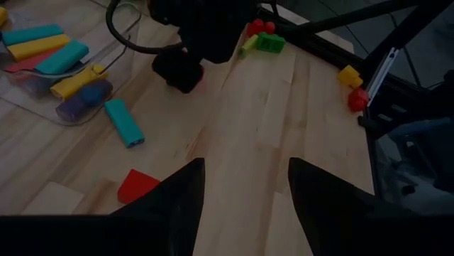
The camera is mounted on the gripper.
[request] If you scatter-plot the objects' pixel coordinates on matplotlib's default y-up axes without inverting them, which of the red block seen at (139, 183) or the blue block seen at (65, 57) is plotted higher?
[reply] the red block
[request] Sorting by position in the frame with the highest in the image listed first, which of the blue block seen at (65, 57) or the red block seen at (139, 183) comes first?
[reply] the blue block
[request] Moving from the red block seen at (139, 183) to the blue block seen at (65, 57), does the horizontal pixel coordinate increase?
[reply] no
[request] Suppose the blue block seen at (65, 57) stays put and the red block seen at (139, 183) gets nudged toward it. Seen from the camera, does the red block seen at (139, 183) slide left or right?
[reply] left
